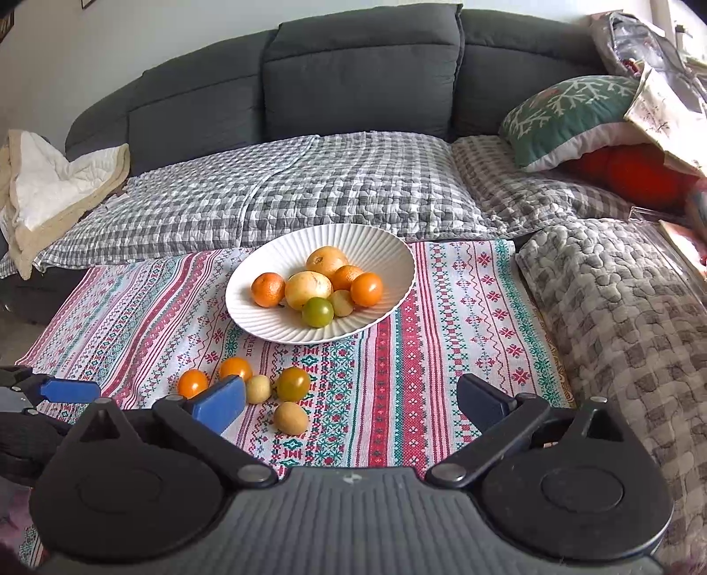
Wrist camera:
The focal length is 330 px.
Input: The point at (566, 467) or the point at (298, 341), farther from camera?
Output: The point at (298, 341)
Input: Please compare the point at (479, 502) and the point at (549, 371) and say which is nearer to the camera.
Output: The point at (479, 502)
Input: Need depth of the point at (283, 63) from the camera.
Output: About 78 cm
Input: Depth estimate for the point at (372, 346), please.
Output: About 30 cm
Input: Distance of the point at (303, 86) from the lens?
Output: About 79 cm
